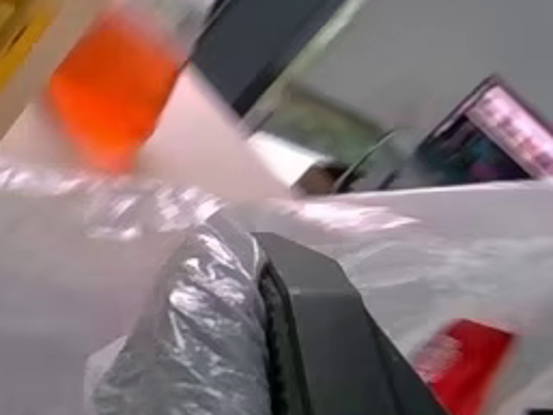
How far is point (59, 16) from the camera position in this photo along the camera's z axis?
35.1 cm

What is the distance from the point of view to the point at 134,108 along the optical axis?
48.8 cm

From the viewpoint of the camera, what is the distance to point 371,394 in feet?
0.234

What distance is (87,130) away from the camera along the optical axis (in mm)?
455

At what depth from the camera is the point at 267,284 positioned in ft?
0.284

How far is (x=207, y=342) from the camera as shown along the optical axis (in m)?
0.077
